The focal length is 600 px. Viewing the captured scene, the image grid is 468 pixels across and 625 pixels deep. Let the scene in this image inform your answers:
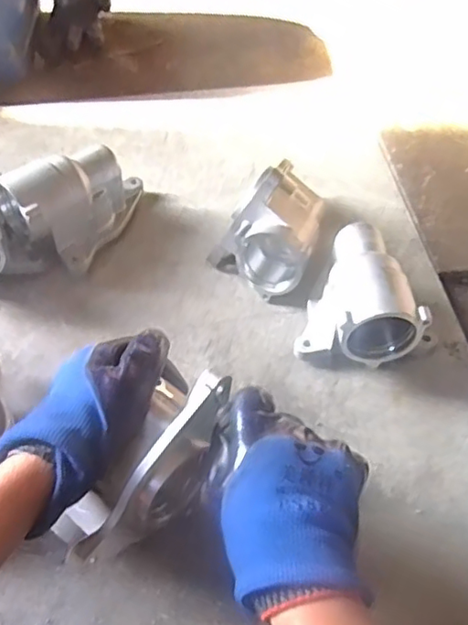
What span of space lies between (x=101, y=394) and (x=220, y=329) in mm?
270

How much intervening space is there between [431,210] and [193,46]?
0.52 m

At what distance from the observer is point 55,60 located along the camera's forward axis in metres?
0.99

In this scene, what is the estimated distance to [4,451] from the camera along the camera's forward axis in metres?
0.37

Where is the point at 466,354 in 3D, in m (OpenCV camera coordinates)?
(0.237, 0.044, 0.614)

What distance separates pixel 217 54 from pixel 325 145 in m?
0.31

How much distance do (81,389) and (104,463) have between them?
5.1 cm

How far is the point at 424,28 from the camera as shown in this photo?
1144 millimetres

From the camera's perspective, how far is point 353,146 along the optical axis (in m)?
0.84

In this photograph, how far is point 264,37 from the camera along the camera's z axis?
3.424ft

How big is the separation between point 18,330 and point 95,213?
0.16 m

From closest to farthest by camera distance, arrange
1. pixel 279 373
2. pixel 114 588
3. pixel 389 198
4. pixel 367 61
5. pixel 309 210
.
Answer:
1. pixel 114 588
2. pixel 279 373
3. pixel 309 210
4. pixel 389 198
5. pixel 367 61

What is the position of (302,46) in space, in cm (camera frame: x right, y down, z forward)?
(10.9, -42.5, 102.2)

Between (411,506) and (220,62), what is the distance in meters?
0.78

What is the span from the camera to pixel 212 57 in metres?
1.02

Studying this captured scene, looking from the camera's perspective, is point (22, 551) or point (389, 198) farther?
point (389, 198)

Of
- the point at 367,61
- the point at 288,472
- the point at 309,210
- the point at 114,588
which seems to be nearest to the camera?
the point at 288,472

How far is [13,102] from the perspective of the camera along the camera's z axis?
36.63 inches

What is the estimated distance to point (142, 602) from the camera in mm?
456

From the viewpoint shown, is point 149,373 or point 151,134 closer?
point 149,373

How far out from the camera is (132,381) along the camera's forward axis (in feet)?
1.31

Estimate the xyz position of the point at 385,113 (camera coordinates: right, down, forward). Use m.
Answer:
(0.215, -0.281, 0.894)

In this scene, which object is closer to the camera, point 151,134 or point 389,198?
point 389,198
